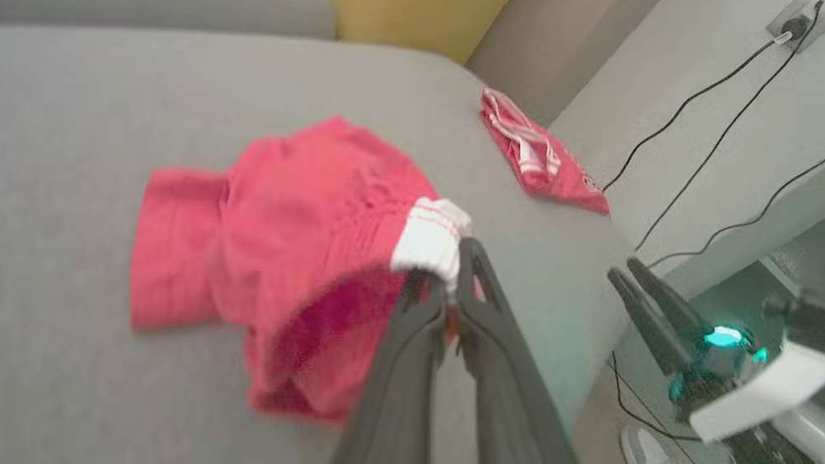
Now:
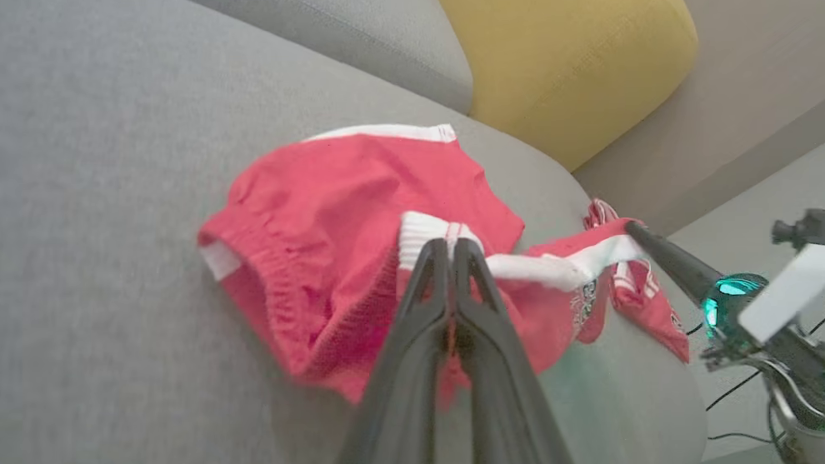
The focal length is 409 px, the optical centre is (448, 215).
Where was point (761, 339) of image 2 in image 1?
moved
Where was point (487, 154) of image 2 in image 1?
[355, 81]
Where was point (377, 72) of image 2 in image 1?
[209, 21]
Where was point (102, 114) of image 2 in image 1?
out of view
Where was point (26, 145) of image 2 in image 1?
out of view
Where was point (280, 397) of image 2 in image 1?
[178, 426]
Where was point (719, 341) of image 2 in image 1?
moved
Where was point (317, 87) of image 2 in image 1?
[116, 77]
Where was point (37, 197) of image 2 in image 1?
out of view
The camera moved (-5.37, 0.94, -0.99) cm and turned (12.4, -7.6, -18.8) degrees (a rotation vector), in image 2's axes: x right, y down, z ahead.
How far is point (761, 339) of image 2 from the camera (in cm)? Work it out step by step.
Same point in image 1: it moved, so can't triangulate
Estimated depth ≈ 23.5 cm
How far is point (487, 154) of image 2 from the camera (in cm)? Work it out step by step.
Same point in image 1: (355, 81)
Lens distortion: small
Corrected for the turn = (355, 81) rotated by (-12.4, 7.6, 18.8) degrees = (444, 161)
Parallax in x = 444 - 487 = -43 px
Pixels from centre = 444 - 448 = -4 px
Depth = (focal length × move right - pixels from centre × move ahead) / parallax = (409 × (-5.37) - (-4) × (-0.99)) / (-43) = (-2196.33 - 3.96) / (-43) = -2200.29 / (-43) = 51.2 cm
